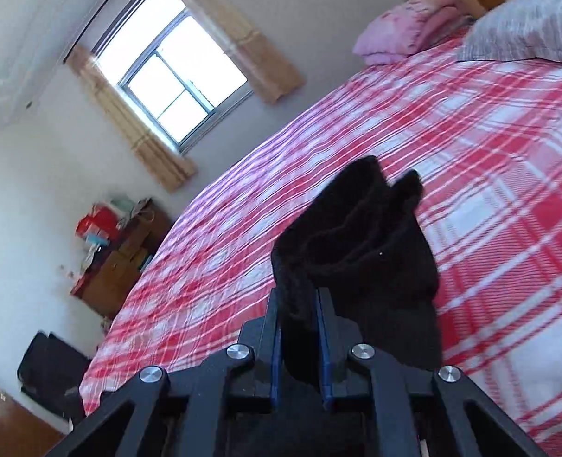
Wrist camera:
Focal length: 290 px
1. Quick sanity check: the spot at pixel (102, 234) more than 4.2 m out from the camera?
no
2. Which one is closer to the lens, the spot at pixel (394, 25) or the spot at pixel (76, 74), in this image?
the spot at pixel (394, 25)
3. Say the depth of the spot at pixel (136, 77). I need it in m.
about 2.28 m
4. From this vantage point, how far off is the spot at pixel (146, 59) (m)?
about 2.16 m
5. how far is it the spot at pixel (136, 77) to the spot at pixel (394, 25)
I need it in m.
about 2.47 m
6. Depth to the spot at pixel (85, 357), please. I need it in m.
about 1.77 m
7. In this picture, how far from the camera is the spot at pixel (338, 0) (m)?
about 1.73 m
8. How long would a straight line from the spot at pixel (85, 357) to the spot at pixel (102, 234) be (m)?
about 1.20 m
